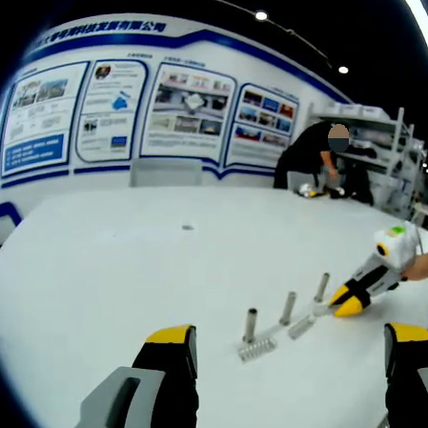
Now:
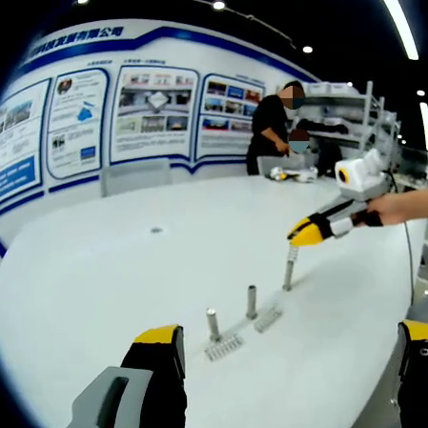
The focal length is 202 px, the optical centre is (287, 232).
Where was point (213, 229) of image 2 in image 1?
[245, 235]
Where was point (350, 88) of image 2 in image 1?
[381, 112]
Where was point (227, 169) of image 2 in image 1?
[255, 179]
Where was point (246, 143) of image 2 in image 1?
[276, 156]
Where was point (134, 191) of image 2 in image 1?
[164, 186]
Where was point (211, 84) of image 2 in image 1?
[247, 93]
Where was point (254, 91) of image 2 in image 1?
[289, 106]
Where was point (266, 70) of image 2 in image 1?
[301, 86]
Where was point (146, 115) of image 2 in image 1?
[181, 115]
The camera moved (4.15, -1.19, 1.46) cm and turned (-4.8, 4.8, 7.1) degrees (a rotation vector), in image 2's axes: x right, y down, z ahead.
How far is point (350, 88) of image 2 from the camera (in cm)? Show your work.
In image 1: (381, 112)
Lens distortion: too large to triangulate
Depth by eye ≈ 204.2 cm
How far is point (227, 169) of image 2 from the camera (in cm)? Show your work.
In image 1: (255, 179)
Lens distortion: too large to triangulate
Depth by eye ≈ 251.3 cm
